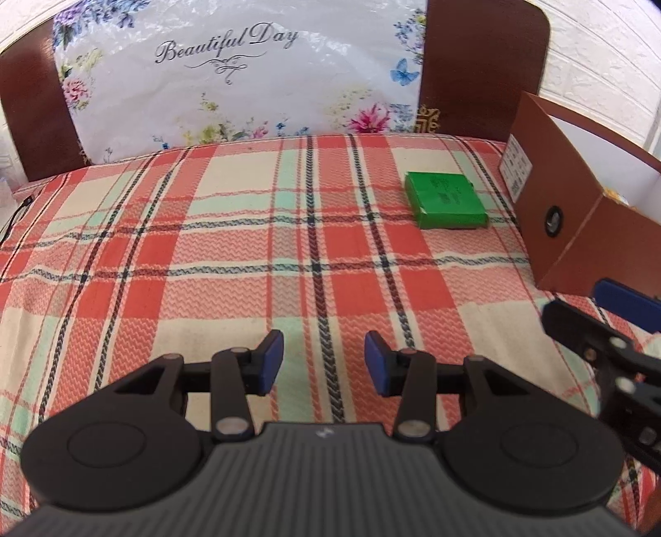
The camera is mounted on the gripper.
Which is closest to the camera between the spot at column 114, row 402 and the spot at column 497, row 45?
The spot at column 114, row 402, I think.
I want to know how far the spot at column 274, row 276 is from the camera. Measure in m. No need to be exact.
Close to 0.21m.
From the camera's point of view, is the spot at column 369, row 111 or the spot at column 238, row 413 farther away?
It would be the spot at column 369, row 111.
As seen in the photo, which lies farther from the camera: the spot at column 492, row 231 or the spot at column 167, row 165?
The spot at column 167, row 165.
